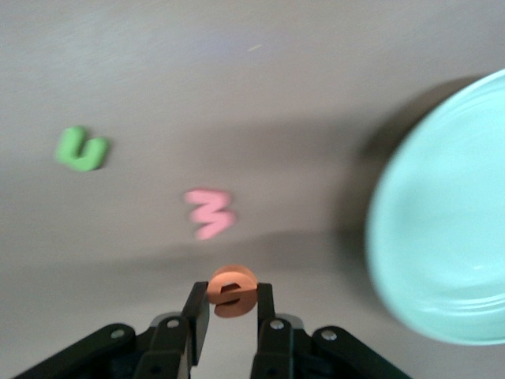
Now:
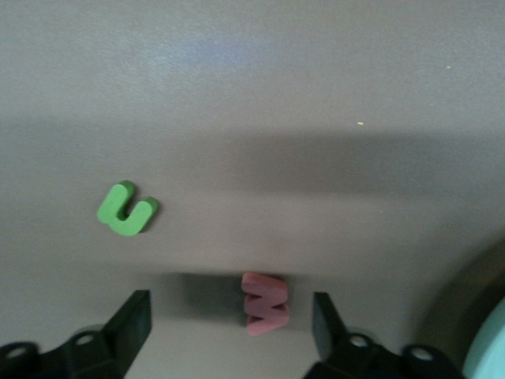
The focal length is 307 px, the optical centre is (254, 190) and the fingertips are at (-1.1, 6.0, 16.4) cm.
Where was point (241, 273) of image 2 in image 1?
[184, 190]
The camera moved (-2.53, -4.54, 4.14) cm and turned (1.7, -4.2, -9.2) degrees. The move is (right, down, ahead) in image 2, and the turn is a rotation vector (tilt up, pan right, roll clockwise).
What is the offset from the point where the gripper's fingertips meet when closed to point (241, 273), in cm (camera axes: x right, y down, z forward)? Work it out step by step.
Match in image 1: (184, 190)
Lens distortion: small
Corrected for the turn = (184, 190) rotated by (-1.7, 4.2, 9.2) degrees = (207, 190)
Disparity in y = 190 - 273 = -83 px
Pixels from centre = 190 - 190 = 0 px
Depth = (focal length * move down - pixels from centre * move ahead) / disparity = (307 * (-4.54) - 0 * 4.14) / (-83) = (-1393.78 - 0) / (-83) = -1393.78 / (-83) = 16.8 cm
Right of the camera = (x - centre x) * depth / focal length = (241 - 254) * 16.8 / 307 = -0.7 cm
Down from the camera = (y - centre y) * depth / focal length = (273 - 190) * 16.8 / 307 = 4.5 cm
Offset = (right, down, depth) - fingertips = (-0.7, 4.5, 16.8) - (-1.1, 6.0, 16.4) = (0.4, -1.5, 0.4) cm
Would closing now pinch that exact spot? maybe
